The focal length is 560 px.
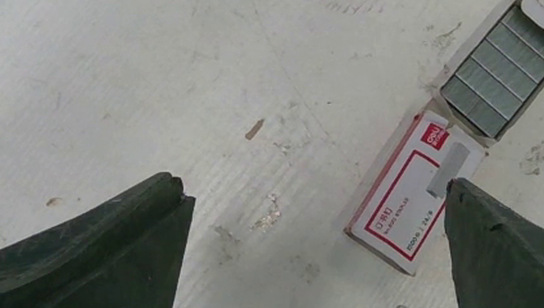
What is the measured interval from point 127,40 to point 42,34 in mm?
40

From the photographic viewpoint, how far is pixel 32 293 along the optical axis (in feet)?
0.26

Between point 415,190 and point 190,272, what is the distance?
0.11 meters

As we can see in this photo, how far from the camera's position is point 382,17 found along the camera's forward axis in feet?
0.91

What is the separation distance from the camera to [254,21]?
27.7 centimetres

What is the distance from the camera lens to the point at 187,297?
10.20 inches

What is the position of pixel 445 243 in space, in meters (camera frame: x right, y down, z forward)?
(0.084, 0.043, 0.261)

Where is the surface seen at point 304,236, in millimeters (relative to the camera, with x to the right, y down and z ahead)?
(16, 38, 262)

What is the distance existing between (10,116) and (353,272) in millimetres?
175

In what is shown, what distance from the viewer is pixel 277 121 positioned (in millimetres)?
270

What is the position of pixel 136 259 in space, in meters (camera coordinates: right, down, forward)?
(-0.027, 0.021, 0.116)

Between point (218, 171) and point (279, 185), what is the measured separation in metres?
0.03

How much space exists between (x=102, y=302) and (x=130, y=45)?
19.5 centimetres

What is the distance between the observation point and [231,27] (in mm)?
276

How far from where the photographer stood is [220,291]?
0.26 m

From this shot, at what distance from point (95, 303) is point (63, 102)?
0.633ft

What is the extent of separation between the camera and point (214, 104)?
0.27 metres

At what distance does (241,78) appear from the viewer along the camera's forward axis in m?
0.27
